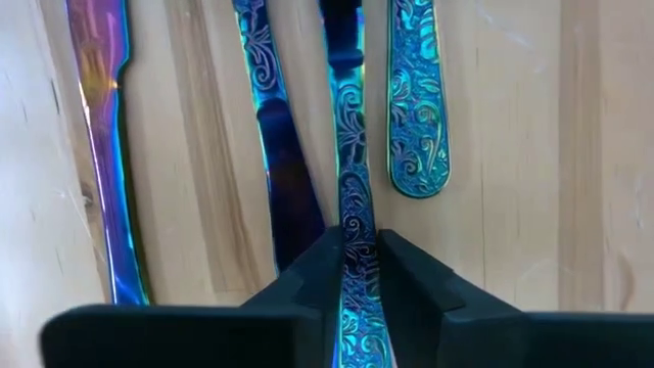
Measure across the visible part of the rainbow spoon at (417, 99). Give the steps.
Actual size: about 1.6 cm
Edge pixels: (388, 99), (444, 99)
Size in the image = 444 - 388 = 56 px
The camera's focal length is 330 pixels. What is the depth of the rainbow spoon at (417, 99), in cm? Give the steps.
Distance = focal length * actual size / size in the image = 330 * 1.6 / 56 = 9.4 cm
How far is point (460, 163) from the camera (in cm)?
10.0
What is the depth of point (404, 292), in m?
0.074
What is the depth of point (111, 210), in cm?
11.4
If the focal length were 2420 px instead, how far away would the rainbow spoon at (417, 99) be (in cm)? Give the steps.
Distance = focal length * actual size / size in the image = 2420 * 1.6 / 56 = 69.1 cm
